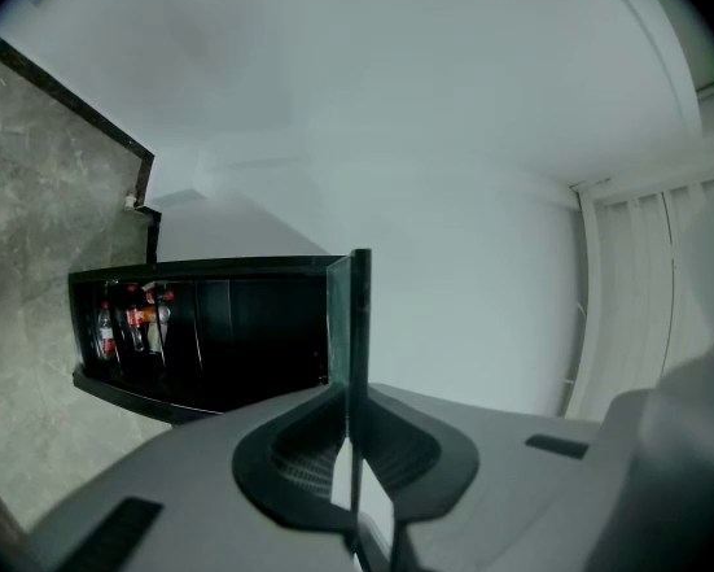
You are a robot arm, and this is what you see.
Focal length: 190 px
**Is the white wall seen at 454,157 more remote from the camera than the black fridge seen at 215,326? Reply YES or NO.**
YES

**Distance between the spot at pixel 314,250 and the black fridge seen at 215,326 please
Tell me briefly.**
About 49.1 centimeters apart.

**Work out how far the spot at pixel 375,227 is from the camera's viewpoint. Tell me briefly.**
About 78.7 centimeters.

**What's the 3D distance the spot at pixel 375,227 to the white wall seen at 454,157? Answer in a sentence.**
I'd say 55.4 centimeters.

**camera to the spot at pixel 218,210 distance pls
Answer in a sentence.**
That's 71.1 centimeters.

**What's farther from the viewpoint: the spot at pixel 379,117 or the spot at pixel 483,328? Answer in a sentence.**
That's the spot at pixel 483,328.

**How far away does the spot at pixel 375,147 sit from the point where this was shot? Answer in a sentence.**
The depth is 76.2 centimeters.

